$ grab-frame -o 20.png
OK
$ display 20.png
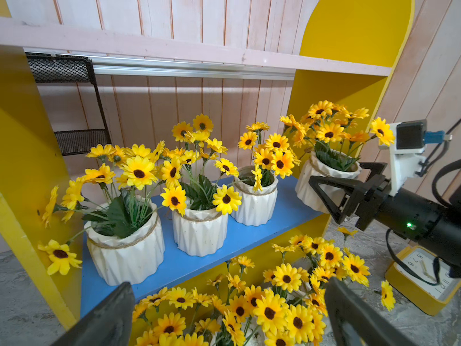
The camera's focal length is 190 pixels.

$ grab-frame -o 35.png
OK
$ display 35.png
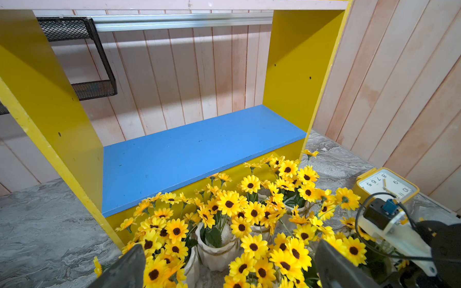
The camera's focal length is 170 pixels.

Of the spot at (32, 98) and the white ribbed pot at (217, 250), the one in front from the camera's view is the spot at (32, 98).
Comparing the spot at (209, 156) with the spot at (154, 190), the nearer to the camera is the spot at (154, 190).
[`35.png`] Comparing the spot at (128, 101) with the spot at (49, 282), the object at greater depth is the spot at (128, 101).
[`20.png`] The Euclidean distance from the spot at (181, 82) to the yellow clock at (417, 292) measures 0.701 meters.
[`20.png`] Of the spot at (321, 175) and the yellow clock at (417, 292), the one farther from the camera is the yellow clock at (417, 292).
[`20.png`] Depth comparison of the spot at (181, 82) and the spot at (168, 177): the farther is the spot at (181, 82).
